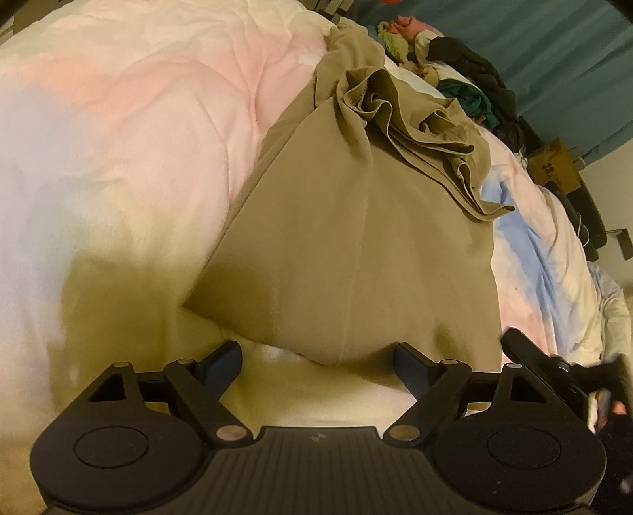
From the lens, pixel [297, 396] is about 14.5 cm away.
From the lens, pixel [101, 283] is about 11.1 cm away.
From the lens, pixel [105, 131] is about 13.1 cm away.
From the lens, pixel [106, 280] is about 11.3 cm away.
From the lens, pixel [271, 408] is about 13.8 cm away.
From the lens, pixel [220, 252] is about 14.0 cm away.
